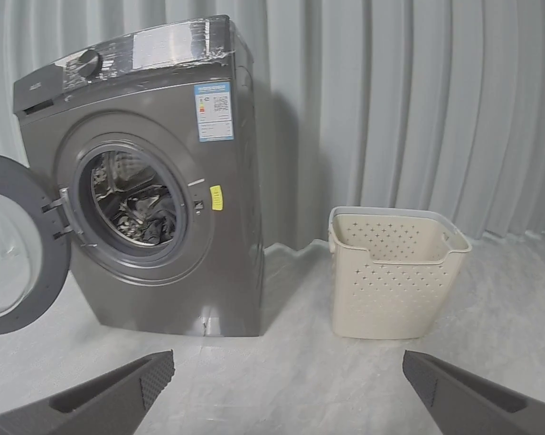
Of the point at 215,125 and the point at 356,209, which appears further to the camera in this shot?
the point at 356,209

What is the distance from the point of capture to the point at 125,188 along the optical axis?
838 mm

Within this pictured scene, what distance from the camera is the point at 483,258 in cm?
101.9

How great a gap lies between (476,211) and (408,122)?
0.654 m

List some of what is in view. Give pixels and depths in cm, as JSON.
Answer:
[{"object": "basket", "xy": [394, 273], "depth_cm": 57.5}, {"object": "pleated white curtain", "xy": [415, 38], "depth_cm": 78.4}]

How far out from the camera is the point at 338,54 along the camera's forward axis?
0.848 metres

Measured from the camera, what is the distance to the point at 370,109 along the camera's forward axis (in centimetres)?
93.6

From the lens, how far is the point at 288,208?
109.9 centimetres

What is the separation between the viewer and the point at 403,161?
3.348ft

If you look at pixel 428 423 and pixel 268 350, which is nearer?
pixel 428 423

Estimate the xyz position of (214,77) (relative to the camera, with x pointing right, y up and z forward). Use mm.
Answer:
(-108, 261, 420)

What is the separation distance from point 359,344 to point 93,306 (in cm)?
89.0

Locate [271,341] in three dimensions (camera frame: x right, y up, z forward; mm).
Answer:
(-6, -391, 721)

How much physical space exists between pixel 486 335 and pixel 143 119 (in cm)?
118.0

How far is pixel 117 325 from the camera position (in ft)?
2.424

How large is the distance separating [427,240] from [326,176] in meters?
0.504

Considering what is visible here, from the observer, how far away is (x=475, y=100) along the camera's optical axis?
840mm

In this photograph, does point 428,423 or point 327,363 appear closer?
point 428,423
